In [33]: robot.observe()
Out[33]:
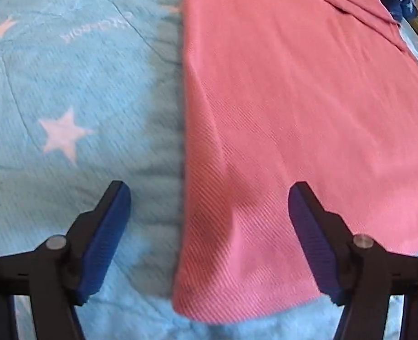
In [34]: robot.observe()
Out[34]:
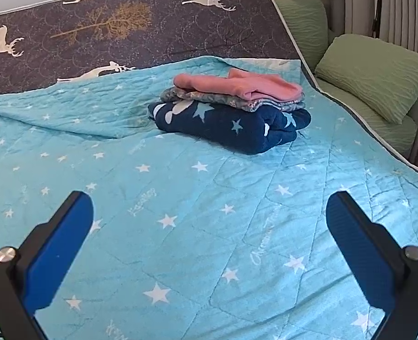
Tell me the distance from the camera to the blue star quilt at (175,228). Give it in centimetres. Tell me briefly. Roughly 39.9cm from the viewpoint.
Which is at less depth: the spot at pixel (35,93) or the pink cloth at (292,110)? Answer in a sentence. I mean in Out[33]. I'd say the spot at pixel (35,93).
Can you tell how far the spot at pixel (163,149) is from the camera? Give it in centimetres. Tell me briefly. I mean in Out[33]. Approximately 14.0cm.
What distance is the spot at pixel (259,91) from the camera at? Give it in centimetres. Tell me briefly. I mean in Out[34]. Depth: 51.2cm.
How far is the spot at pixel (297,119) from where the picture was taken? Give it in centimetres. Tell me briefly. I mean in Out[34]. 59.4cm.
